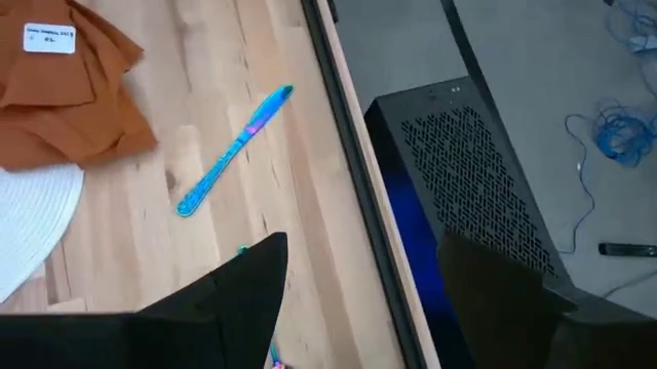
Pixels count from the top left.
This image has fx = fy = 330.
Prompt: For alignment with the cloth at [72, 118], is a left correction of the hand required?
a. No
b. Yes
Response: b

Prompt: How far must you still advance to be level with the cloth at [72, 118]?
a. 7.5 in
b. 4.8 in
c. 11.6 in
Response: c

